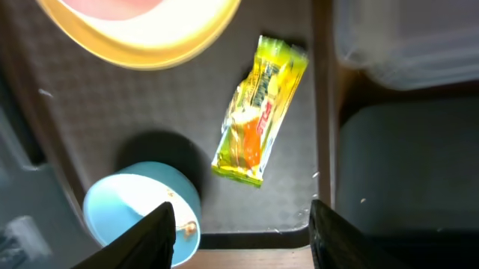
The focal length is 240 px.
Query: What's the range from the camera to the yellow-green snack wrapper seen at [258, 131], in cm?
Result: 22.3 cm
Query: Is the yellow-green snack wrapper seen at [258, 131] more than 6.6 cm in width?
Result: No
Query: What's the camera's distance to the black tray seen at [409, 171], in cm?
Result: 22.7 cm
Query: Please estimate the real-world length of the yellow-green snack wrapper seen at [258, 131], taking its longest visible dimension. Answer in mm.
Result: 137 mm
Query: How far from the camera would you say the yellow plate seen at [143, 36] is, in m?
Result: 0.209 m
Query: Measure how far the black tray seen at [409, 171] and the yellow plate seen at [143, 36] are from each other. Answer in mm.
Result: 271 mm
